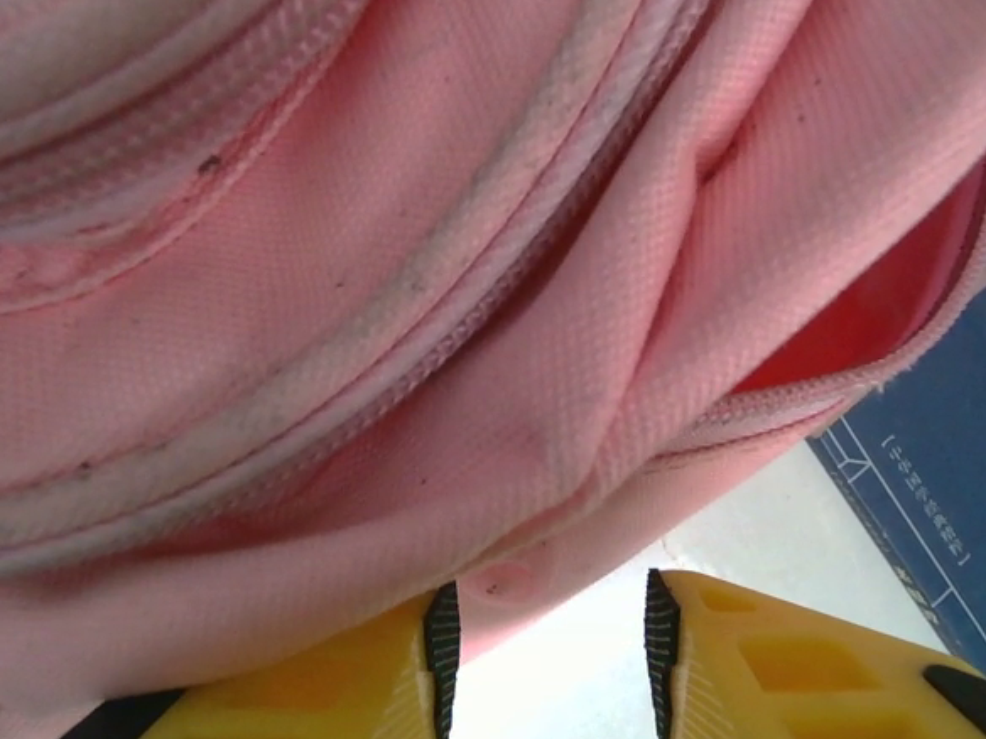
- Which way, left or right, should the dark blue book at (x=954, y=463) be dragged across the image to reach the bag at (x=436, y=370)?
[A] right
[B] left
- [B] left
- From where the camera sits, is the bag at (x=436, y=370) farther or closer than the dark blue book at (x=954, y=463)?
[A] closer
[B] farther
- [A] closer
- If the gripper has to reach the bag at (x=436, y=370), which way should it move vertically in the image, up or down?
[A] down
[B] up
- [B] up
